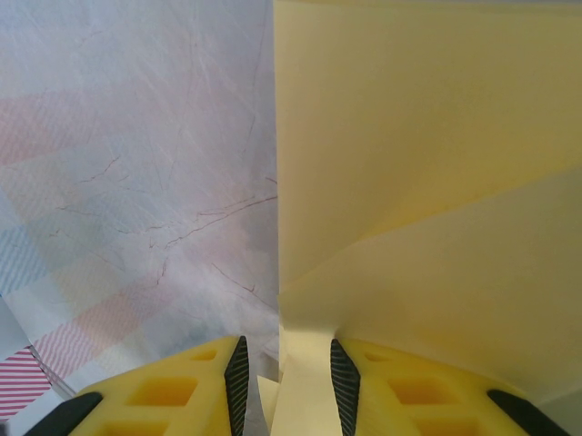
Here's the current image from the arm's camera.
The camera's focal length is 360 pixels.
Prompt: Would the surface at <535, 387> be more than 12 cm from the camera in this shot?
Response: No

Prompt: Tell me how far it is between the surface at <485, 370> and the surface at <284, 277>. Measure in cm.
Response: About 4.8 cm

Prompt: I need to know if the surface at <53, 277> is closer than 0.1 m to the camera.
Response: No

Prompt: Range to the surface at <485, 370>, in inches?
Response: About 2.7 in

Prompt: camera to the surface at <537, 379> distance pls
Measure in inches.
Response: About 2.4 in

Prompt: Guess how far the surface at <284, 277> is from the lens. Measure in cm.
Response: About 9.2 cm

